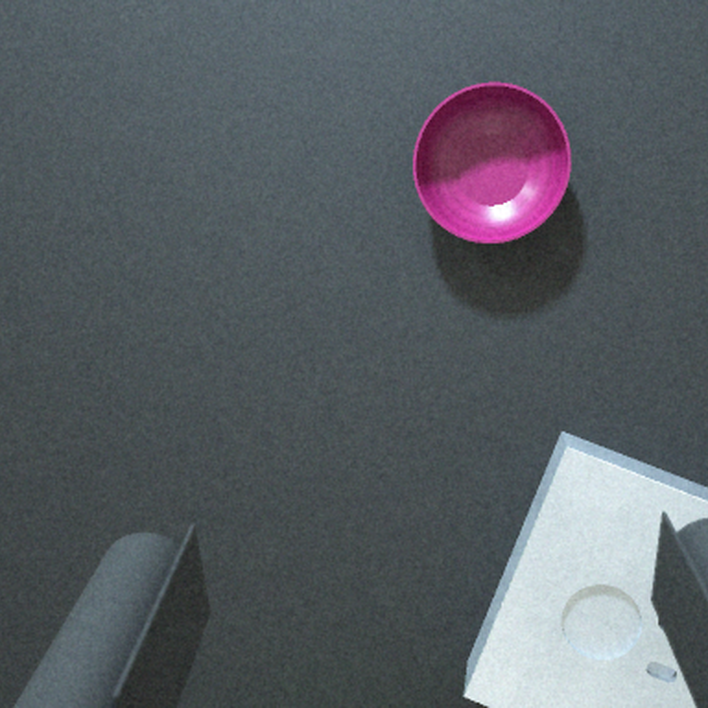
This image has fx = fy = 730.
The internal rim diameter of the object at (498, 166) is 8 cm.
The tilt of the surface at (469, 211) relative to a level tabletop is 30 degrees.
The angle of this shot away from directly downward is 14 degrees.
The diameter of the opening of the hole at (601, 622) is 4 cm.
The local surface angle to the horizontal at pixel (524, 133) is 30 degrees.
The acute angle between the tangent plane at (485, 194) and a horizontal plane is 1 degree.
